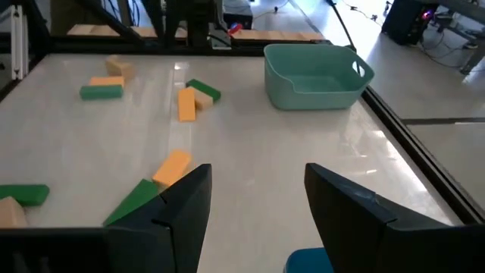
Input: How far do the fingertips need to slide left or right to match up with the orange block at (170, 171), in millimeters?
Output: Left by 108 millimeters
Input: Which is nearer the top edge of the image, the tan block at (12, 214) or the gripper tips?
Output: The gripper tips
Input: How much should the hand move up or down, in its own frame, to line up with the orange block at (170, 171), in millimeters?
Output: Down by 113 millimeters
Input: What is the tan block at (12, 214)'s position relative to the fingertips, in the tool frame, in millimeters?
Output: Left by 259 millimeters / down by 120 millimeters / forward by 121 millimeters
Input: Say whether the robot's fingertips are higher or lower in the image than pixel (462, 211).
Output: Higher
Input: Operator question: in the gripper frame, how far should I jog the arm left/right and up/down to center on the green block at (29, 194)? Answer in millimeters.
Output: Left by 272 millimeters / down by 120 millimeters
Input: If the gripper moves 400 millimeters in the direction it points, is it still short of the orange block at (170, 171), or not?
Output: No
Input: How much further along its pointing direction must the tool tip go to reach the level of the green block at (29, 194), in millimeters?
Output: About 159 millimeters
